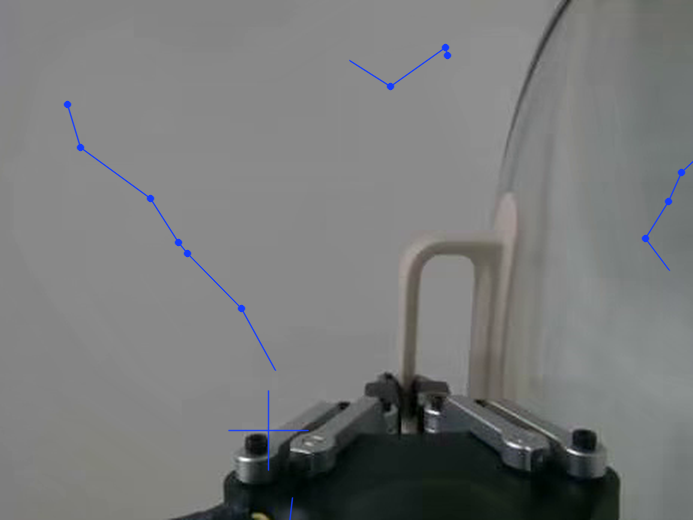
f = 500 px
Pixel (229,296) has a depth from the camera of 62 centimeters.
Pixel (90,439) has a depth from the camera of 66 centimeters.
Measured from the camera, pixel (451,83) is 56 centimeters away.
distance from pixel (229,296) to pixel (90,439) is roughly 27 centimeters
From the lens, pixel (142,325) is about 64 centimeters away.
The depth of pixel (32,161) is 62 centimeters.
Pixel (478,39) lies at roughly 55 centimeters from the camera.
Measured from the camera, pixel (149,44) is 59 centimeters away.
